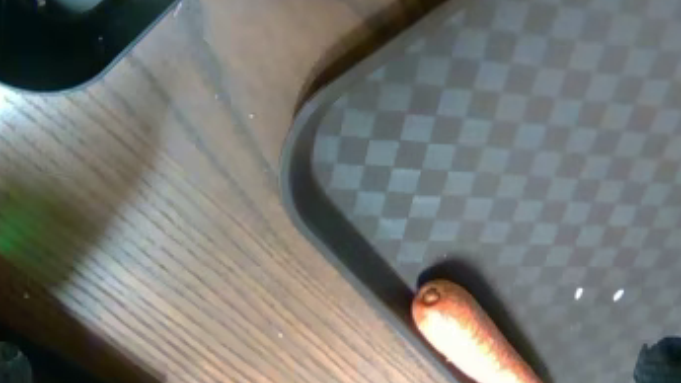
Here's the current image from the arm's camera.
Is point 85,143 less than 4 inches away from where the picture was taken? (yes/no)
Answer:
No.
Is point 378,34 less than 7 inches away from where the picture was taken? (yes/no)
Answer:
No.
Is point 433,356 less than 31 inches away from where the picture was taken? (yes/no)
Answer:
Yes.
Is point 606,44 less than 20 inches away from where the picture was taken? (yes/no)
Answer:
Yes.
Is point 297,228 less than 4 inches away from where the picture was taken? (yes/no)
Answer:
No.
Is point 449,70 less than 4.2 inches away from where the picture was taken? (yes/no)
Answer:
No.
